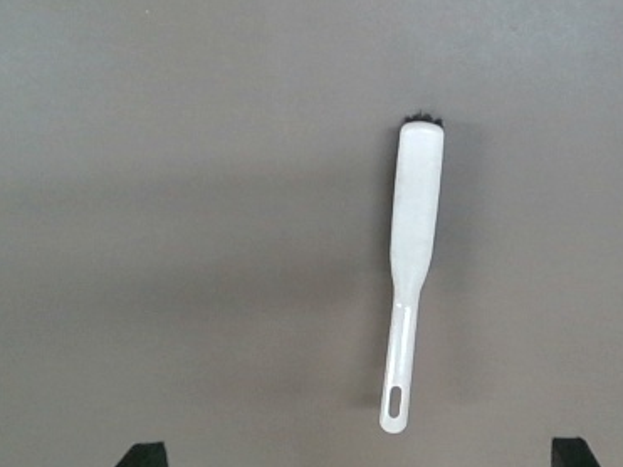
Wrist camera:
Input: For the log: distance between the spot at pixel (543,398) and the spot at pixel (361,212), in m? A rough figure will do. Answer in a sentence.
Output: The distance from the spot at pixel (543,398) to the spot at pixel (361,212) is 0.27 m.
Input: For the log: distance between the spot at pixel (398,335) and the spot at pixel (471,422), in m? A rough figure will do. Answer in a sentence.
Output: The distance from the spot at pixel (398,335) to the spot at pixel (471,422) is 0.14 m.
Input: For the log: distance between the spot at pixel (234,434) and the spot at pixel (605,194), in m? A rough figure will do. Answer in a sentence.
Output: The distance from the spot at pixel (234,434) to the spot at pixel (605,194) is 0.45 m.
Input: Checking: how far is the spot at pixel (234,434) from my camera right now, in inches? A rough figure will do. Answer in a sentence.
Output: The depth of the spot at pixel (234,434) is 28 in.
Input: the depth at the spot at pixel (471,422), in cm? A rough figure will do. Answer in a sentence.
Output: The estimated depth of the spot at pixel (471,422) from the camera is 66 cm.
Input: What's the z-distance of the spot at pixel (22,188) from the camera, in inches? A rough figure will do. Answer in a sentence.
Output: The range from the camera to the spot at pixel (22,188) is 27 in.
